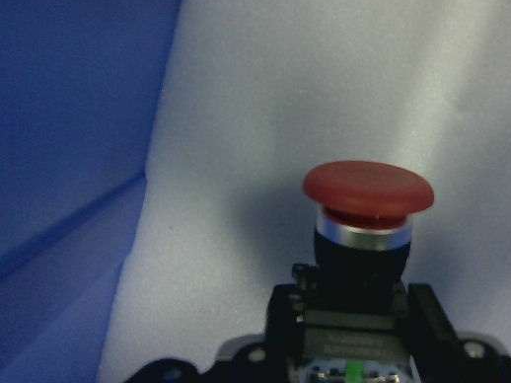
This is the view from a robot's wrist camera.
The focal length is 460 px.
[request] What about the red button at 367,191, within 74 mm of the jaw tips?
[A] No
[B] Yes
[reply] [B]
